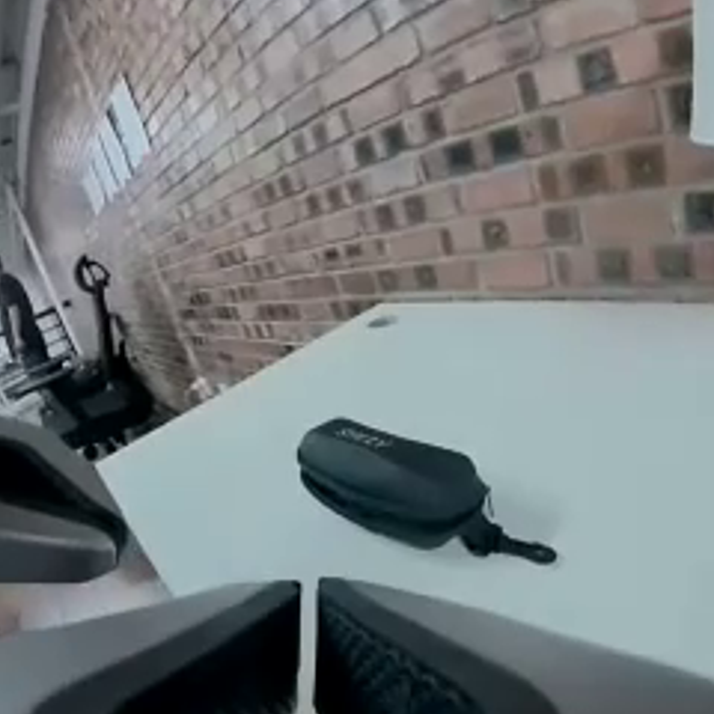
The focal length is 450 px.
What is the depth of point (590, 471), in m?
0.291
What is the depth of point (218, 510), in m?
0.406
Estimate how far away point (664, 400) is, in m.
0.324
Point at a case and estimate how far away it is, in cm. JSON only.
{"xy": [394, 480], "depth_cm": 28.1}
